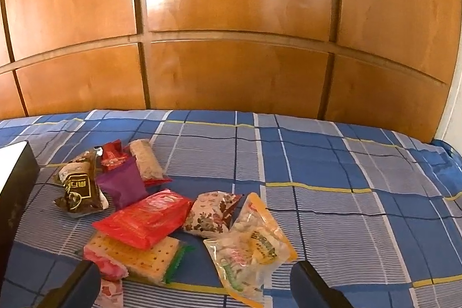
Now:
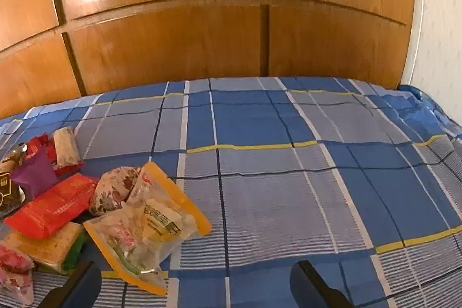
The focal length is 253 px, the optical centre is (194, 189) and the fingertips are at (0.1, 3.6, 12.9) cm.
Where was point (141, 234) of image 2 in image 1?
[251, 256]
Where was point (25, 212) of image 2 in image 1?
[117, 220]
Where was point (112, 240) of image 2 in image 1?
[225, 260]
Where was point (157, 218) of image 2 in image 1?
[264, 244]
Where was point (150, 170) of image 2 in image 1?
[254, 200]
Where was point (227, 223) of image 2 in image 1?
[307, 253]
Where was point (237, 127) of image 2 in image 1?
[306, 167]
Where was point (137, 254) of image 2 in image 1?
[244, 274]
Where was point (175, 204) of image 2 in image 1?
[273, 233]
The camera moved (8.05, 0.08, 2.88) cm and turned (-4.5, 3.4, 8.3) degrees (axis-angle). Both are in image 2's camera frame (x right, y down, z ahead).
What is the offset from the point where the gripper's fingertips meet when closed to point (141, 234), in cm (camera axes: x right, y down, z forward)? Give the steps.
Same point in image 1: (251, 256)
Lens distortion: small
With the camera's turn undone = (251, 256) rotated by (4.5, -3.4, -8.3) degrees = (242, 227)
Disparity in x = 242 - 141 = 101 px
Pixels from centre = 242 - 194 = 48 px
Depth = (focal length × move right - pixels from centre × move ahead) / disparity = (253 × 8.05 - 48 × 2.88) / 101 = (2036.65 - 138.24) / 101 = 1898.41 / 101 = 18.8 cm
Right of the camera ≈ -4.1 cm
Down from the camera ≈ 3.4 cm
From the fingertips = (right, down, depth) - fingertips = (-4.1, 3.4, 18.8) - (0.1, 3.6, 12.9) = (-4.2, -0.2, 5.9) cm
Between the fingers? no
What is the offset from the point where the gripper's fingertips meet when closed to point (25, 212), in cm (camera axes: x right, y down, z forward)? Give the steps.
Same point in image 1: (117, 220)
Lens distortion: too large to triangulate
Estimated depth ≈ 20.6 cm
Right of the camera ≈ -16.6 cm
Down from the camera ≈ 2.2 cm
From the fingertips = (right, down, depth) - fingertips = (-16.6, 2.2, 20.6) - (0.1, 3.6, 12.9) = (-16.7, -1.4, 7.7) cm
Between the fingers? no
